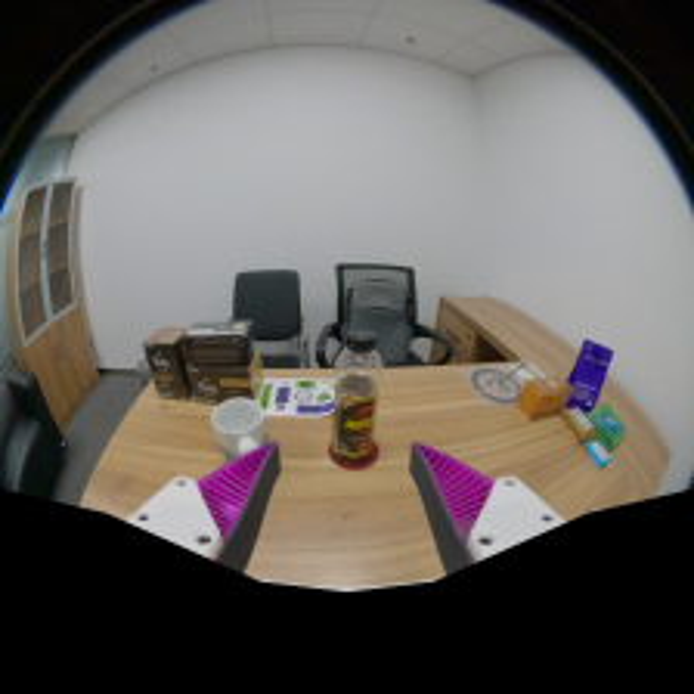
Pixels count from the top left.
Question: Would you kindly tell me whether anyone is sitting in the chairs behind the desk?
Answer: No, the chairs behind the desk are empty.

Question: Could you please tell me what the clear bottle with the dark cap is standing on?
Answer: A round red coaster

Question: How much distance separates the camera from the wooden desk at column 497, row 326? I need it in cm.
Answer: 108.7cm.

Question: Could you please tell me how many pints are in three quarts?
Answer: Six pints

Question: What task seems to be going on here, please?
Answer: A two-jawed gripper seems to be reaching toward the bottle on the desk, perhaps to pick it up or having just placed it.

